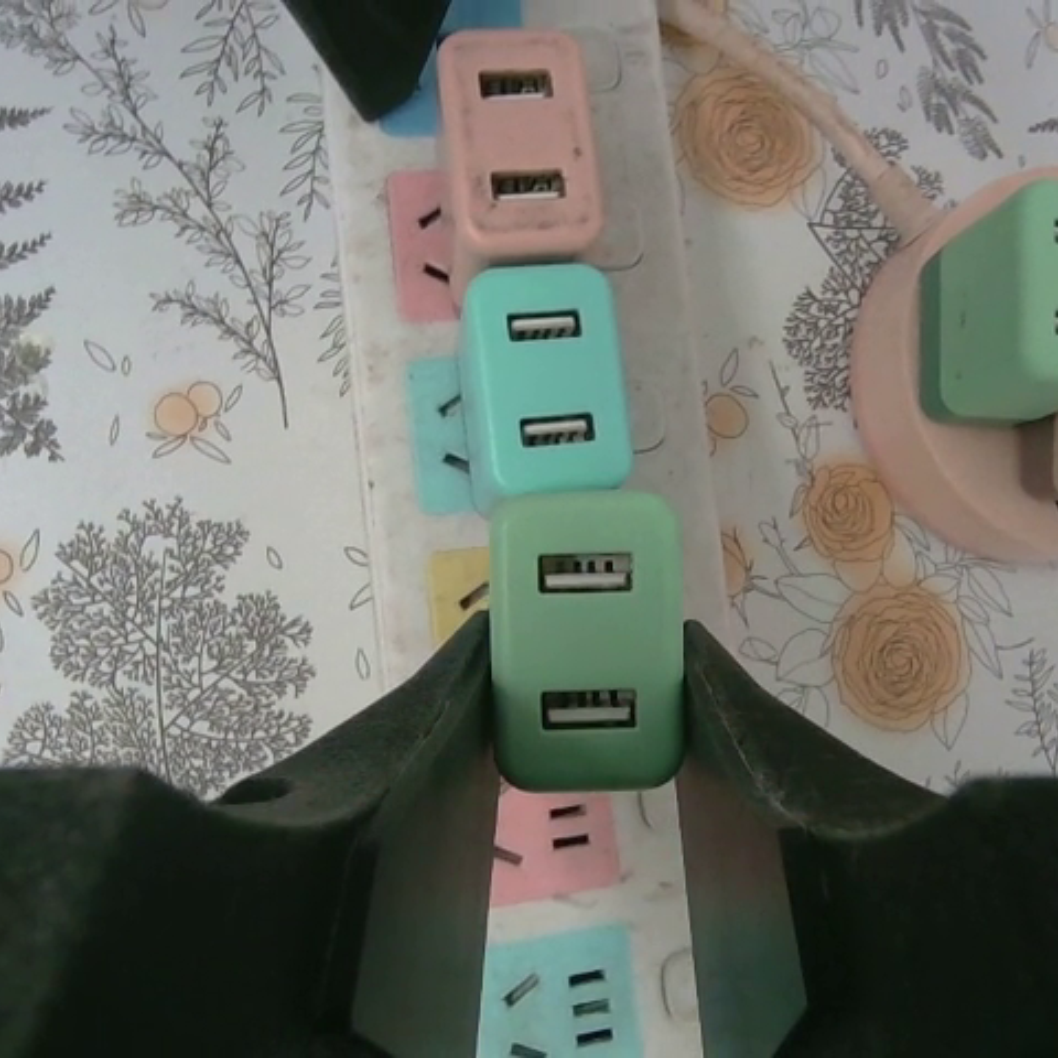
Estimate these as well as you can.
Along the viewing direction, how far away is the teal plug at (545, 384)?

146 millimetres

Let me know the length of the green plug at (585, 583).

40 millimetres

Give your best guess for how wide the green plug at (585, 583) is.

26 millimetres

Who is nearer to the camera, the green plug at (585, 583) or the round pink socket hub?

the green plug

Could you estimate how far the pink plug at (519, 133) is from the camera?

147 millimetres

